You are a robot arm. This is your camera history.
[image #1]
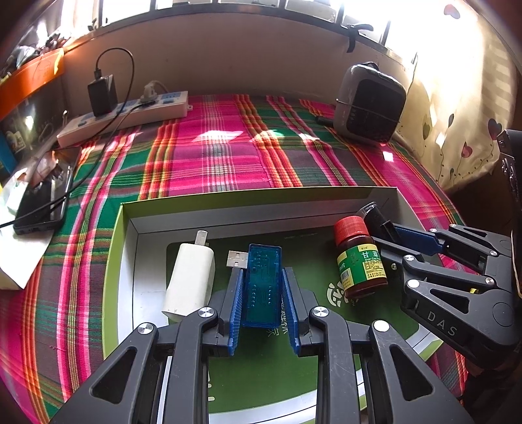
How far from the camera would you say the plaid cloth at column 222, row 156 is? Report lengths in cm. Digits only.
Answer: 21.1
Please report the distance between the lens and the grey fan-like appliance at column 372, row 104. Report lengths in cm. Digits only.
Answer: 23.8
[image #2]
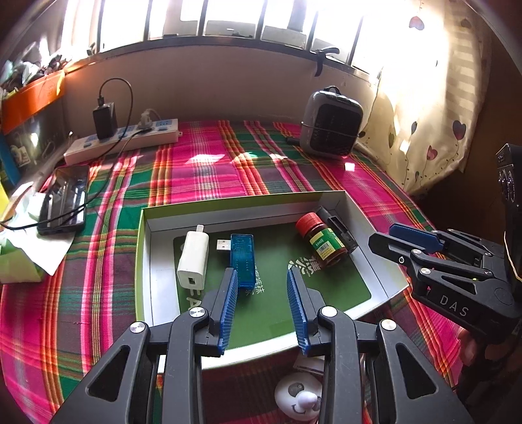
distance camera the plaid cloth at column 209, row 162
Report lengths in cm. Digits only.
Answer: 30.5
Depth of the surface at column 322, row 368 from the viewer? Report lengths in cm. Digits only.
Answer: 11.2
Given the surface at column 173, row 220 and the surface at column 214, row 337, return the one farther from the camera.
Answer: surface at column 173, row 220
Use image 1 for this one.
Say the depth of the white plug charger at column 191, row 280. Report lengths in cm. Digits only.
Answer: 9.3
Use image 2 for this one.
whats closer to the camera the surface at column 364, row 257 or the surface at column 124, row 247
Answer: surface at column 124, row 247
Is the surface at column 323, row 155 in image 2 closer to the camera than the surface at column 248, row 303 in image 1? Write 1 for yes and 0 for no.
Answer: 0
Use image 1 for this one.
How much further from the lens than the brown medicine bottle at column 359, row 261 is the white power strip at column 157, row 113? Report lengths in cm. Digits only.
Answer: 12.5
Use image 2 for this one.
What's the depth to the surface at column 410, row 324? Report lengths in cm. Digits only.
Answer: 16.4
